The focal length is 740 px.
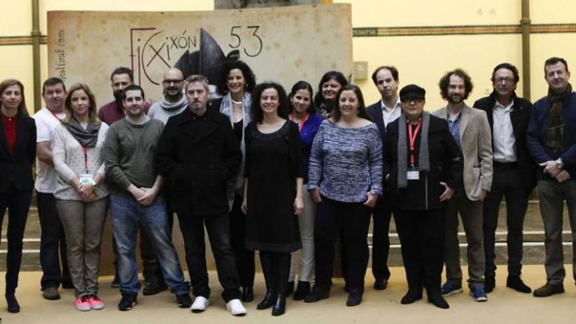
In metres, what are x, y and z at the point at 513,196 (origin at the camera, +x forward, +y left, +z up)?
(6.02, -1.83, -0.28)

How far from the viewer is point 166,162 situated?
553cm

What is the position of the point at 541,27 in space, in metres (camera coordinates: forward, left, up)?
(13.56, -4.63, 2.45)

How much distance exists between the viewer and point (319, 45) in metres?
6.97

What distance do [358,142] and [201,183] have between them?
122cm

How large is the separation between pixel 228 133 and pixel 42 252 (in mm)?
1995

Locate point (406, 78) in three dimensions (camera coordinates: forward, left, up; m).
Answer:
(13.56, -2.17, 1.53)

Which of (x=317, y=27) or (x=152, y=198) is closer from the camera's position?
(x=152, y=198)

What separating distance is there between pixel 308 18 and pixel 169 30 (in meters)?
1.35

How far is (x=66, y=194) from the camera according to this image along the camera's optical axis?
18.5ft

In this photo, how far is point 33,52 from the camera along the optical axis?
13.9 metres

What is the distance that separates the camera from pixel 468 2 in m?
13.6

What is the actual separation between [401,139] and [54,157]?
2.64m

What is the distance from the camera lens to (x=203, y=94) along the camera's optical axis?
5.57 meters

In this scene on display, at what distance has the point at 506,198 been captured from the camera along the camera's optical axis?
6098mm

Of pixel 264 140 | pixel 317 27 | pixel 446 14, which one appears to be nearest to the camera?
pixel 264 140

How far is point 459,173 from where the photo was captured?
562cm

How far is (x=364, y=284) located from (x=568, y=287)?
1712mm

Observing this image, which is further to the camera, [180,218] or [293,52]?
[293,52]

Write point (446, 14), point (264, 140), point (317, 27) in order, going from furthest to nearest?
point (446, 14)
point (317, 27)
point (264, 140)

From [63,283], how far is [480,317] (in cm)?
355

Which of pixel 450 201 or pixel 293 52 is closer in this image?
pixel 450 201

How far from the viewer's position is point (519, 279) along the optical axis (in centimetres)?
616
